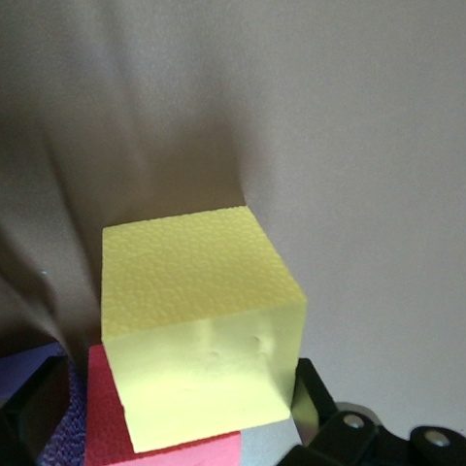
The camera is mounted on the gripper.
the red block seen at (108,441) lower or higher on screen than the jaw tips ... lower
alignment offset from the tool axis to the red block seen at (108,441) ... left: 2.6 cm, down: 1.5 cm
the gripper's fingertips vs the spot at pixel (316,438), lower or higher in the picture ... higher
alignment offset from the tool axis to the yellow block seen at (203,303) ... right: 1.1 cm, up: 4.7 cm
